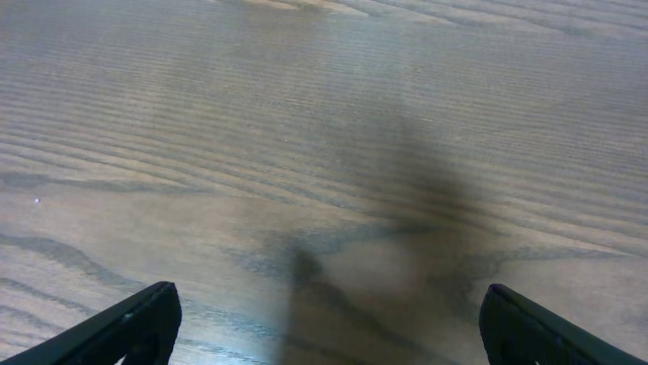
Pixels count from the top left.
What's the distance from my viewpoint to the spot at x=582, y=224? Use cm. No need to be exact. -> 20 cm.
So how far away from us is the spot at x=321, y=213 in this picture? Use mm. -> 205 mm.
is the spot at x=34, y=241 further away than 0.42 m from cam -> Nope.
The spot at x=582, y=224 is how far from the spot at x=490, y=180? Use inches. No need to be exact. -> 2 in.
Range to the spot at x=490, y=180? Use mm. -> 210 mm.
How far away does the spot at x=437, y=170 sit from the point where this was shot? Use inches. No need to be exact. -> 8 in.
